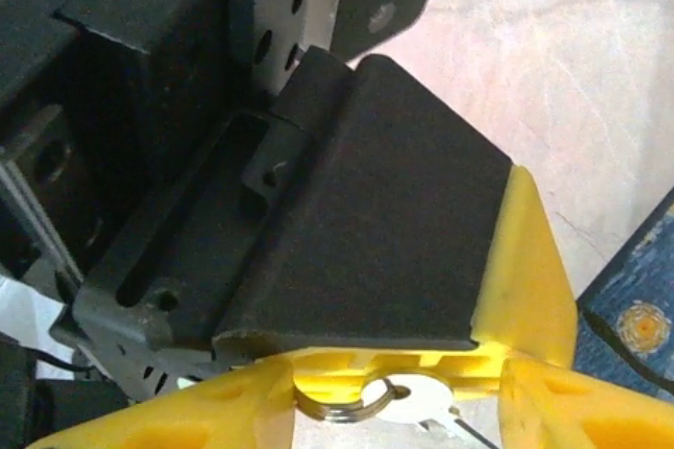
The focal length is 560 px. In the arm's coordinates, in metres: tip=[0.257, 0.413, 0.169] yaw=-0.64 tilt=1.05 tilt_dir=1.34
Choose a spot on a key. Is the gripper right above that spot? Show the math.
Key: pixel (418, 404)
Spot straight below the gripper: (394, 389)
Offset right in the image: about -0.004 m
Offset up in the image: about -0.002 m
Image right, in the arm's axes = (cos(yaw), sin(yaw)) = (cos(-0.64), sin(-0.64)) = (0.802, -0.597)
Image up, in the arm's axes = (-sin(yaw), cos(yaw)) = (0.597, 0.802)
Move = offset right * image right + offset up * image up = -0.004 * (0.802, -0.597) + (-0.002) * (0.597, 0.802) = (-0.004, 0.001) m
Target = tip + move = (0.257, 0.413) + (-0.004, 0.001) = (0.253, 0.414) m
Distance to move = sqrt((-0.004)^2 + 0.001^2) = 0.004 m
Lined up (within 0.02 m)? 0.004 < 0.02, so yes
